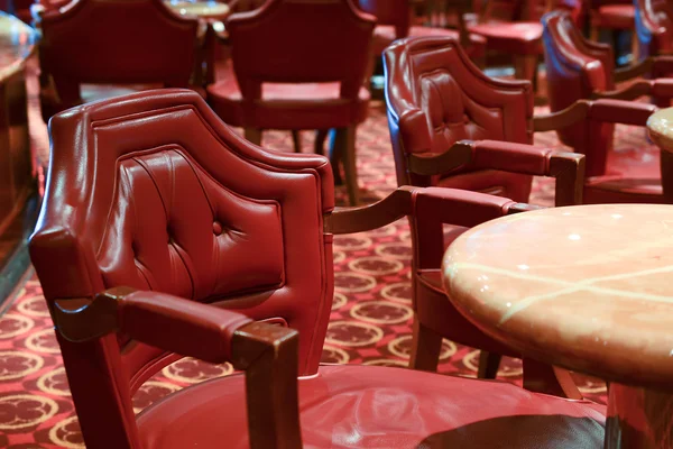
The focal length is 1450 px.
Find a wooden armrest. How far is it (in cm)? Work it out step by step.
Location: (510, 163)
Endpoints: (409, 156), (582, 172)
Size in the image = √((582 - 409)² + (172 - 156)²) = 174 px
Actual size ≈ 38.9 cm
Distance from the camera = focal length × actual size / size in the image = 1450 × 38.9 / 174 = 324.2 cm
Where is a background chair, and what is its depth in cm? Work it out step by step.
Location: (459, 163)
Endpoints: (455, 42), (482, 375)
Size in the image = √((482 - 455)² + (375 - 42)²) = 334 px
Actual size ≈ 78.9 cm
Distance from the camera = focal length × actual size / size in the image = 1450 × 78.9 / 334 = 342.5 cm
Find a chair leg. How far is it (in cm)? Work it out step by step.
Location: (350, 166)
Endpoints: (349, 127), (353, 204)
Size in the image = √((353 - 349)² + (204 - 127)²) = 77 px
Actual size ≈ 26.5 cm
Distance from the camera = focal length × actual size / size in the image = 1450 × 26.5 / 77 = 499.0 cm
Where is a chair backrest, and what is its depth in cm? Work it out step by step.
Location: (178, 231)
Endpoints: (37, 228), (330, 238)
Size in the image = √((330 - 37)² + (238 - 228)²) = 293 px
Actual size ≈ 54.3 cm
Distance from the camera = focal length × actual size / size in the image = 1450 × 54.3 / 293 = 268.7 cm
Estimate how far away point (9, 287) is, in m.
4.169
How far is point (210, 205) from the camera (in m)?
2.731
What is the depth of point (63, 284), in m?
2.445
